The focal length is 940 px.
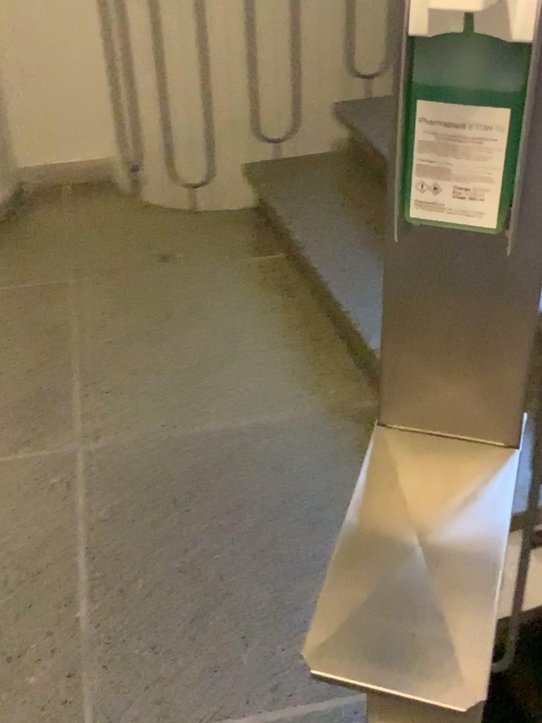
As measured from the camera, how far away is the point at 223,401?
2.26m

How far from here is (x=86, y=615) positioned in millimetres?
1765

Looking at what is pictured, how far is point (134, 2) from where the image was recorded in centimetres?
292

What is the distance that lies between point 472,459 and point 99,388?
1.57 meters

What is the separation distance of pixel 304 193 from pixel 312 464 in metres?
1.01

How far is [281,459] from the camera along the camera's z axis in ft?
6.87

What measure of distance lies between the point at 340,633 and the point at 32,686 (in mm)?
1093

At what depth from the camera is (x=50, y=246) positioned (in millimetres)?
2885

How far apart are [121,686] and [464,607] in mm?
1059

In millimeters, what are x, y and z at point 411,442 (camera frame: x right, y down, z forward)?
(126, 72, 860)

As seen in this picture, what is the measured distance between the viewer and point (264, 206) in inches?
111

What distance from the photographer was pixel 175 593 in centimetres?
180

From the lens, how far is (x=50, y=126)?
10.2 feet

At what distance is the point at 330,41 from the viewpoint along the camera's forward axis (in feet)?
10.1

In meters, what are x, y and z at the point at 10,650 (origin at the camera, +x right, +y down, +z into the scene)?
(-0.45, 0.50, 1.71)

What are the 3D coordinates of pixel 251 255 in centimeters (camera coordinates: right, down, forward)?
(-6, -32, 279)

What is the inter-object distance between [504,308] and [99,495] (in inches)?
54.5
